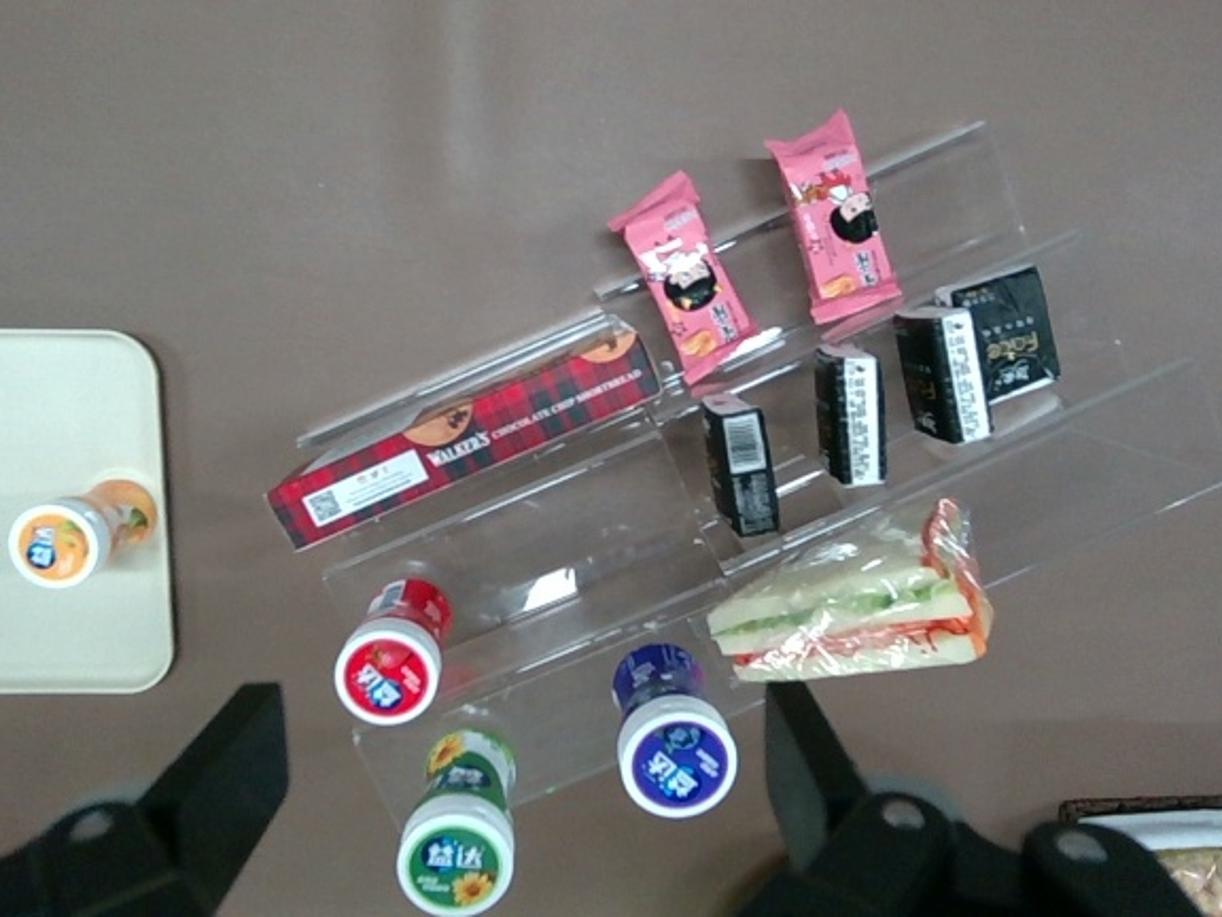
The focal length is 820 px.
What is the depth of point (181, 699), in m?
0.607
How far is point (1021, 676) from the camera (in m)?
0.624
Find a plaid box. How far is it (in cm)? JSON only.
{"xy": [601, 376], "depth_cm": 47.2}
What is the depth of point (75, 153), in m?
0.554
